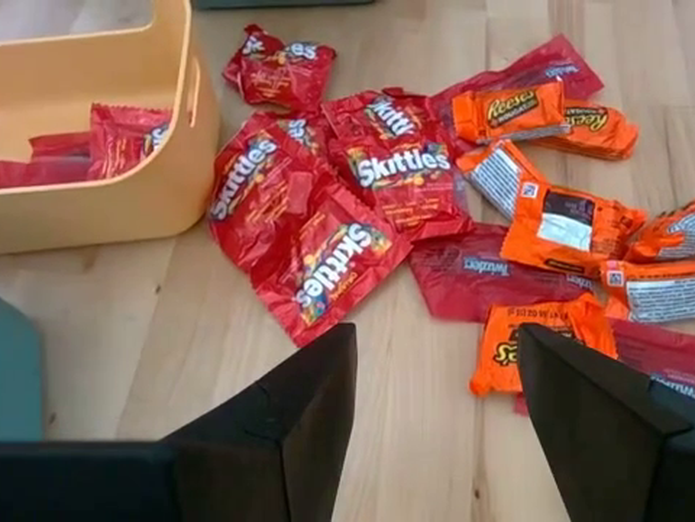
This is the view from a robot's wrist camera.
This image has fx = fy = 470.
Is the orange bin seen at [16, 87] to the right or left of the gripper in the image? left
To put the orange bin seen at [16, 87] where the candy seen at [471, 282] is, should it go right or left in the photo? right
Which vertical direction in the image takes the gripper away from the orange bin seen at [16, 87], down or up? down
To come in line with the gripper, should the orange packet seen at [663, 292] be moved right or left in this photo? left
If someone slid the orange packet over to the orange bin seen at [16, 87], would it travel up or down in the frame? up
